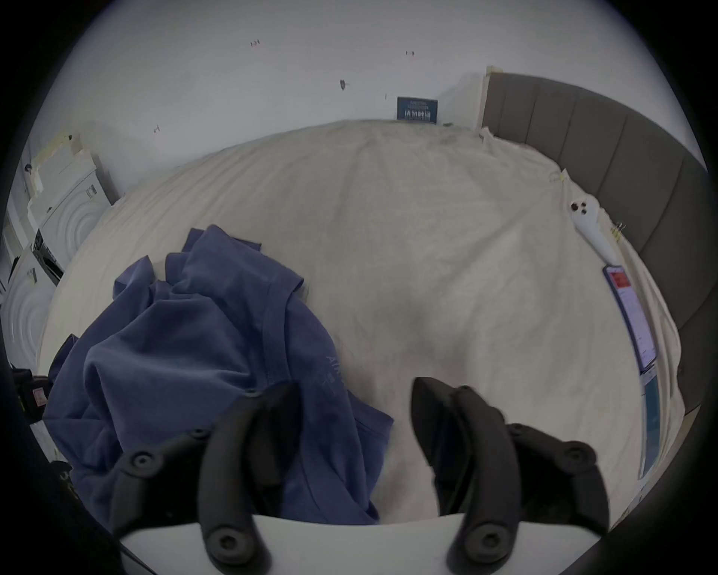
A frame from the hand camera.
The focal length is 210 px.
* **camera-to-spot at pixel <393, 148> distance:** 14.8 inches.
* **the spot at pixel <436, 165> distance from lens:** 12.4 inches.
* **true distance the spot at pixel <277, 359> to the spot at pixel <383, 337>:** 3.1 inches.
